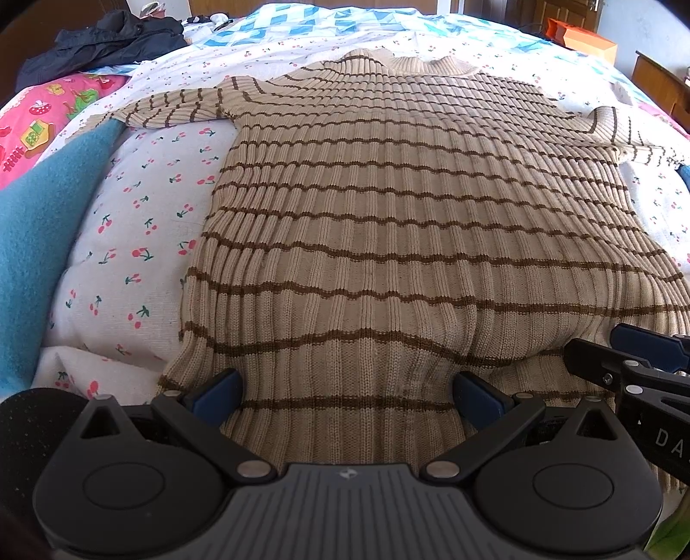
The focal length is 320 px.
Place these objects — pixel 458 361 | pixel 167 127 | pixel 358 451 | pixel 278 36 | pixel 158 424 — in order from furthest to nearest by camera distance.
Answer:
pixel 278 36 → pixel 167 127 → pixel 458 361 → pixel 358 451 → pixel 158 424

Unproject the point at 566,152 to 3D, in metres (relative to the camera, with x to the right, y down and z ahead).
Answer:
(0.206, -0.137, 0.226)

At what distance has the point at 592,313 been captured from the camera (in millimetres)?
139

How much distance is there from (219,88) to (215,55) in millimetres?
339

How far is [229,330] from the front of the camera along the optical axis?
0.446ft

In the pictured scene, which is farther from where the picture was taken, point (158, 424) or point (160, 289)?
point (160, 289)

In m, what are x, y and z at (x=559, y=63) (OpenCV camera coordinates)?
(0.459, -0.509, 0.435)

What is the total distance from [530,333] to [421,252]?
6.9cm

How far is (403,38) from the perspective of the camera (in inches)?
15.34

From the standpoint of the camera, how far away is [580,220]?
0.179 metres

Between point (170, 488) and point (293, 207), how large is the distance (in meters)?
0.164

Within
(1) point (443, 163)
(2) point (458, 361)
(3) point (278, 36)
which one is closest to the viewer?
(2) point (458, 361)

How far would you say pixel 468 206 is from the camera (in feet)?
0.598

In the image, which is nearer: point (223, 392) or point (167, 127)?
point (223, 392)

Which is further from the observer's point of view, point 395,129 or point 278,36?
point 278,36

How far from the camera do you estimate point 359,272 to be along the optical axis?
0.151 meters

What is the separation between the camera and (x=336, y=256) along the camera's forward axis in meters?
0.159

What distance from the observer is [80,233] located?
0.201 metres

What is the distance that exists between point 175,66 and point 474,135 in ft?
1.813

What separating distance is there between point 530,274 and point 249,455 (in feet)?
0.502

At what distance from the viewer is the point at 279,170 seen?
20.6cm

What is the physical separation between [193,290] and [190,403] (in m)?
0.061

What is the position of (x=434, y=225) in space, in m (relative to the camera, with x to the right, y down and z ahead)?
(0.049, -0.041, 0.172)
